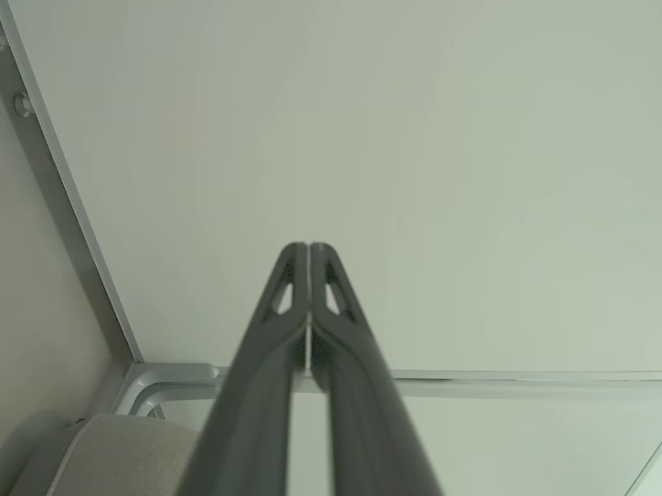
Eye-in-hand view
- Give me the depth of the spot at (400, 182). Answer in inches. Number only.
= 25.9
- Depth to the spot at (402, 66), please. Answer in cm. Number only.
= 56.3
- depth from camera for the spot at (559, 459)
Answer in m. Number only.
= 0.985
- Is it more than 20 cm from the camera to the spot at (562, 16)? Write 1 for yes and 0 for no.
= 1
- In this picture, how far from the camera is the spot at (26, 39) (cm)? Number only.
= 55.0
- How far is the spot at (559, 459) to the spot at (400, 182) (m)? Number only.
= 0.743
